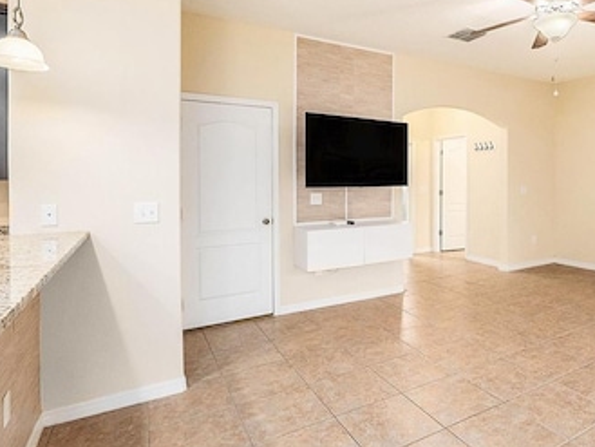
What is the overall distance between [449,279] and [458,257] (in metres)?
1.49

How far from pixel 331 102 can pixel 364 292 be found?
2.15 metres

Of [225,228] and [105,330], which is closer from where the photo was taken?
[105,330]

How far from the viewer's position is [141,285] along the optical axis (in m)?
3.02

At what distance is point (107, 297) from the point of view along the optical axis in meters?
2.98

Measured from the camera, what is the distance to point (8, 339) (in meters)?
2.28

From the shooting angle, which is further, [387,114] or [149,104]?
[387,114]

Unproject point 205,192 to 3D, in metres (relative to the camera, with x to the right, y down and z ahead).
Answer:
(-0.75, -0.31, 4.23)

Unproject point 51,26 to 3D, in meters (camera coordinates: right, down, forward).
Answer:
(-1.33, -1.15, 2.78)

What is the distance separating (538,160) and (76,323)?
5.82 metres

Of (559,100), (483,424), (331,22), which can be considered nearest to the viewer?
(483,424)

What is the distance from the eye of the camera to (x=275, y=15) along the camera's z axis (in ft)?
12.7

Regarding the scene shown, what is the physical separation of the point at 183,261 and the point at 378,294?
209 centimetres

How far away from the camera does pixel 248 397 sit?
2.98 metres

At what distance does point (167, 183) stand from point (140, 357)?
3.61 feet

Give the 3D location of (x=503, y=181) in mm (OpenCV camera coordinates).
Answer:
(3021, -600, 5554)

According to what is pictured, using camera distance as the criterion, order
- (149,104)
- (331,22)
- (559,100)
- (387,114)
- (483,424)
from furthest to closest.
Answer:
(559,100)
(387,114)
(331,22)
(149,104)
(483,424)

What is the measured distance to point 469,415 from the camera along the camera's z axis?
2.41 m

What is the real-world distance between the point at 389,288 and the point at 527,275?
6.82 ft

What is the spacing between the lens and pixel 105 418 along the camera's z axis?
9.70 feet

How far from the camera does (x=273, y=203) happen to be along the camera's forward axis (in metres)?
4.42

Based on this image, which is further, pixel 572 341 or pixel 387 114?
pixel 387 114

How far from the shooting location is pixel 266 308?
4529 millimetres
